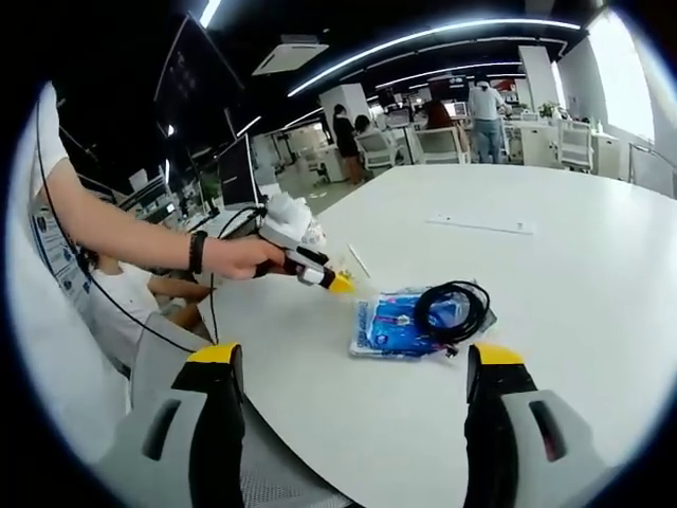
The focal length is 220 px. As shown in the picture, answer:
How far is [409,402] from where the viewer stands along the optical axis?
21.3 cm

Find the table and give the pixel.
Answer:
(570, 276)

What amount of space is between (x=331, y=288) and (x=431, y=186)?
0.62 metres

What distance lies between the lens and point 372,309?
13.03 inches

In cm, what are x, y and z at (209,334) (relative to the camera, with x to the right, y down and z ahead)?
(-32.6, 20.5, 42.1)

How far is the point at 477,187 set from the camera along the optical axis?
0.66 metres

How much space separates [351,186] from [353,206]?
10.550ft

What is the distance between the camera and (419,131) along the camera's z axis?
1.90m

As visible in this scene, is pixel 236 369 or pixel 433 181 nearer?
pixel 236 369

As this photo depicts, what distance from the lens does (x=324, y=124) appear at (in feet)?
15.57

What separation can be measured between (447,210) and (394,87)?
335.0cm

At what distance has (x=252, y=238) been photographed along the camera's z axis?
1.012ft

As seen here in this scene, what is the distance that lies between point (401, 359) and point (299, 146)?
525.2cm

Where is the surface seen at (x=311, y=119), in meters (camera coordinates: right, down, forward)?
(-0.907, -3.107, 4.730)

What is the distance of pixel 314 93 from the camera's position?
175.76 inches

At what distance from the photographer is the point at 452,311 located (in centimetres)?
27.2

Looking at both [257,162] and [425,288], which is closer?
[425,288]

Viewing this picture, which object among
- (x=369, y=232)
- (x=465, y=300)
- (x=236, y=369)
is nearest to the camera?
(x=236, y=369)
